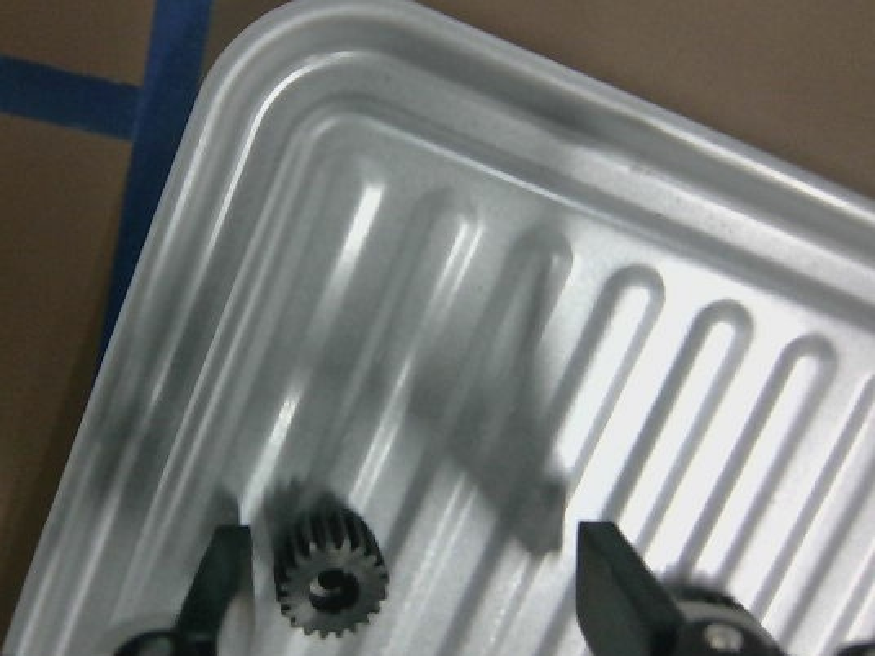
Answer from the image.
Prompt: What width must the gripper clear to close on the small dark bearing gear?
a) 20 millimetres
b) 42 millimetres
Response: a

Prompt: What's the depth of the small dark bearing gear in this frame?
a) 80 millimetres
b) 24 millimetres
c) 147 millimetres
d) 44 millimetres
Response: c

